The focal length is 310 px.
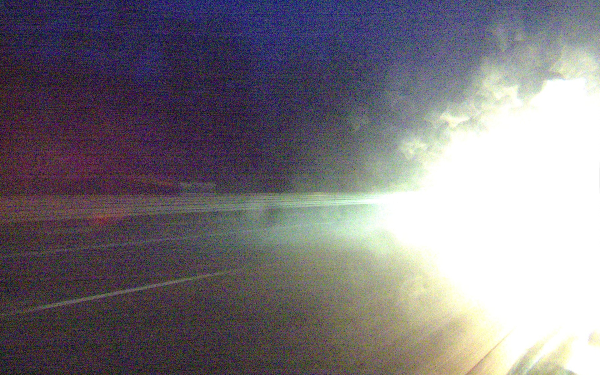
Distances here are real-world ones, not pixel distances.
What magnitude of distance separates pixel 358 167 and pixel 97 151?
20.9 meters

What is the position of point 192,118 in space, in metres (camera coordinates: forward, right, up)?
(25.87, -8.64, 5.26)

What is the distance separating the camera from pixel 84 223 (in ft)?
33.0

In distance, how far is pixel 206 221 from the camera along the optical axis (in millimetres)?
12633

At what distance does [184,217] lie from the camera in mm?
12503

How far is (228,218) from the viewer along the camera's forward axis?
13241mm

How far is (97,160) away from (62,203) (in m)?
9.13

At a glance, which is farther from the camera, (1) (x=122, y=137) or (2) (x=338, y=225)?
(1) (x=122, y=137)

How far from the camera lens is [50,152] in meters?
15.8

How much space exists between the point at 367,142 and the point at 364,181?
10.6 meters

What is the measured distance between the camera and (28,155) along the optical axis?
15.1m

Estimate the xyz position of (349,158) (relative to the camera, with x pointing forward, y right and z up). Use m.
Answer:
(30.01, 5.14, 2.39)

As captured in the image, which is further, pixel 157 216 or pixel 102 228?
pixel 157 216

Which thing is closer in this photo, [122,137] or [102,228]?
[102,228]

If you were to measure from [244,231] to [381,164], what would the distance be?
29.4m

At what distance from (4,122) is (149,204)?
12.6 m

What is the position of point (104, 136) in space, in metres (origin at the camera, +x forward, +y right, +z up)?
(19.85, -12.25, 2.95)

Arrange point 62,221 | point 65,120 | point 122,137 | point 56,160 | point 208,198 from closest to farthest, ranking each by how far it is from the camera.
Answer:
point 62,221, point 208,198, point 56,160, point 65,120, point 122,137

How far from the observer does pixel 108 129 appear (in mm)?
20450

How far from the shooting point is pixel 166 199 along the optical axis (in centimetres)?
1162

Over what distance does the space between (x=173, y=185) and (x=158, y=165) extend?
2.39 meters

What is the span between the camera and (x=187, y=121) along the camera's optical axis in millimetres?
26181

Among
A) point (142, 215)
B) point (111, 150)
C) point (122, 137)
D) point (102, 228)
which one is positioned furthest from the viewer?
point (122, 137)
